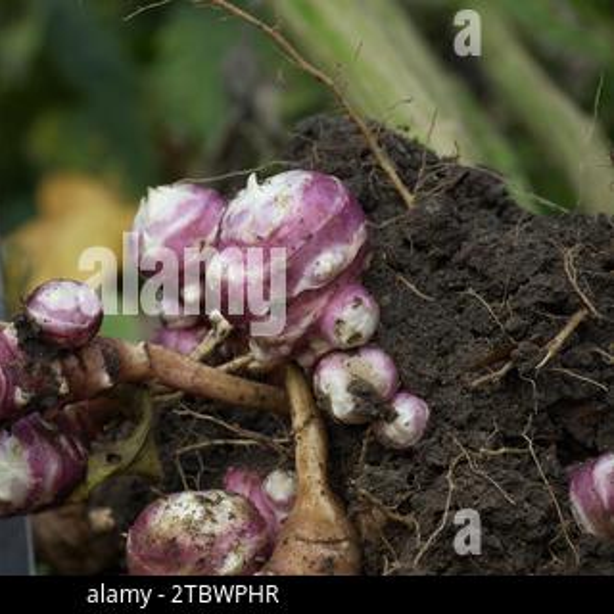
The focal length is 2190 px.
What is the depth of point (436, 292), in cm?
68.3
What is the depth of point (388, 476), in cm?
65.6
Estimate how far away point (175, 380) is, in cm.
67.7
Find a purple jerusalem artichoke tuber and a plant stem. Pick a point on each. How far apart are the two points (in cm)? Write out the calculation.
Purple jerusalem artichoke tuber: pixel (290, 229), depth ≈ 65.5 cm
Plant stem: pixel (162, 371), depth ≈ 67.5 cm
Gap in the image plane ≈ 5.8 cm
Depth gap = 67.5 - 65.5 = 2.0 cm
Distance = √(gap in the image plane² + depth gap²) = √(5.8² + 2.0²) = 6.1 cm
